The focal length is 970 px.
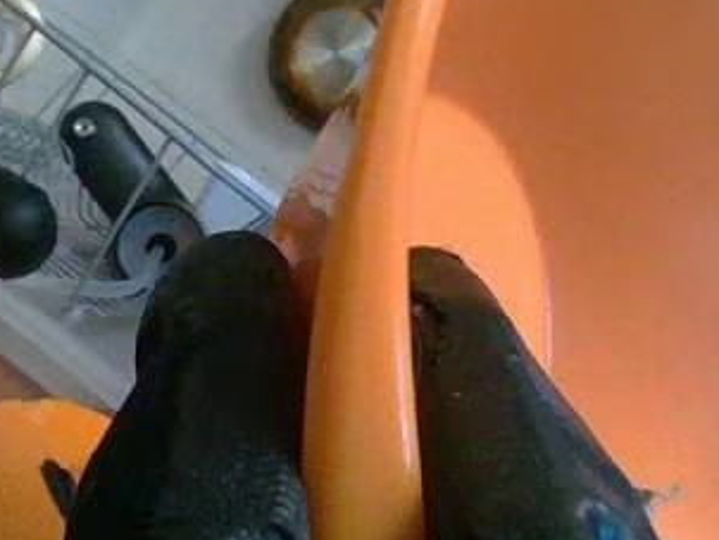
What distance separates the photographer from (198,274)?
78 millimetres

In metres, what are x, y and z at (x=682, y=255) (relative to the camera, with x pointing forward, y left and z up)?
(0.209, -0.066, 0.003)

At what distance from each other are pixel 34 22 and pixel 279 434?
499 mm

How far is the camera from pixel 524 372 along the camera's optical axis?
7.2cm

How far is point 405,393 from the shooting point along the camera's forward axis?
0.217 feet

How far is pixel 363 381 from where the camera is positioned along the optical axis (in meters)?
0.065

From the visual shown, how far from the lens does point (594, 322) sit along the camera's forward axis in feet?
0.669

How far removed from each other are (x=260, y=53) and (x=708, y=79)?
721 mm

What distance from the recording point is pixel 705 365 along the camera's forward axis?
21.5 centimetres

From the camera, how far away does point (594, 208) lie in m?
0.197

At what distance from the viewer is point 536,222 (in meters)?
0.191

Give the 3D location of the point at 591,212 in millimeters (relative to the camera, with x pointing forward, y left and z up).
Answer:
(198, -45, 12)

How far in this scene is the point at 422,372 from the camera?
7.2 cm

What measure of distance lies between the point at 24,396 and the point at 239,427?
35.3 cm

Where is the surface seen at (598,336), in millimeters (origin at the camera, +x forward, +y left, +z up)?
(205, -48, -13)

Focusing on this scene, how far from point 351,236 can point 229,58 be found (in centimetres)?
84.7
